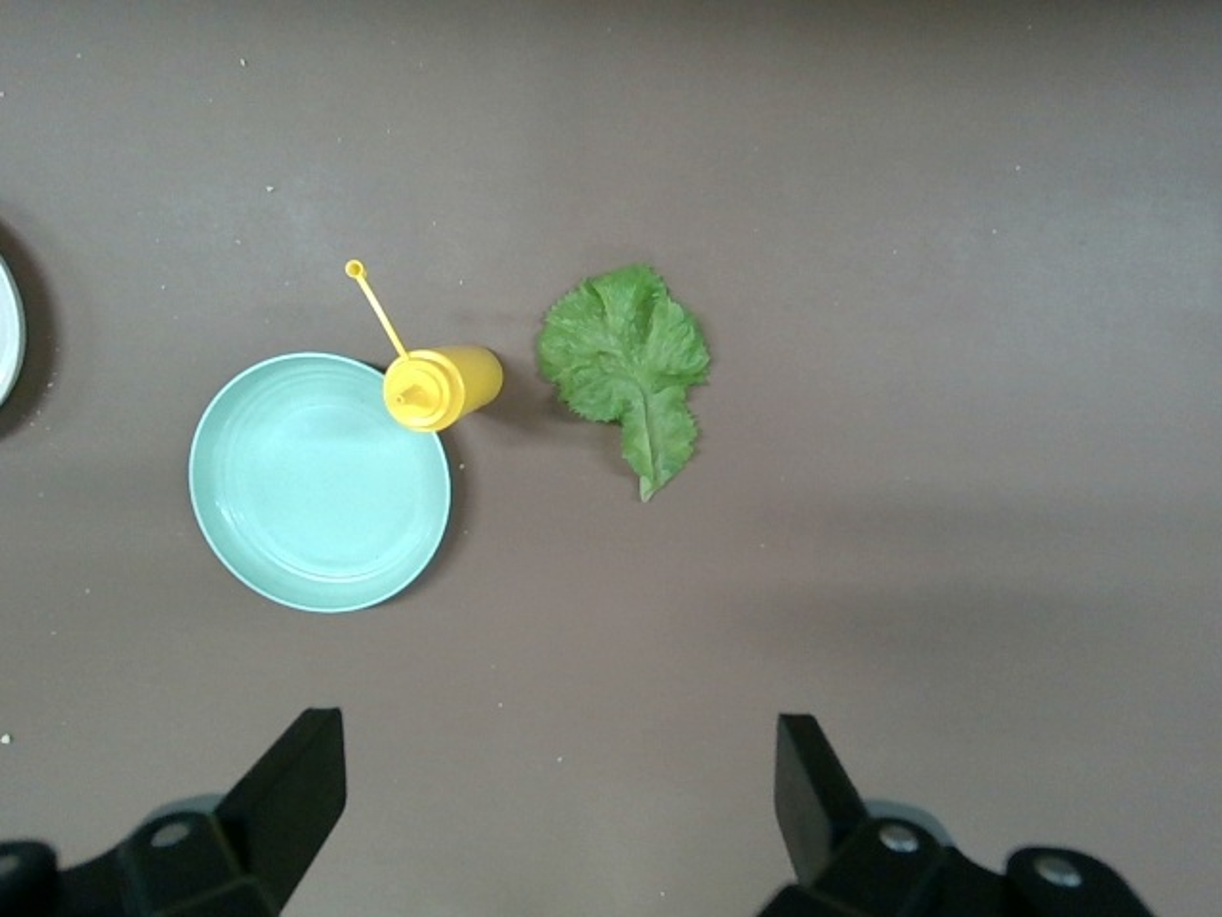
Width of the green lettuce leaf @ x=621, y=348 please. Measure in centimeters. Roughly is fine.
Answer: Roughly 14 centimeters.
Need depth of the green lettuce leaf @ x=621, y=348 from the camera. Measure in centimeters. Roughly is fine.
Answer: I'd estimate 54 centimeters.
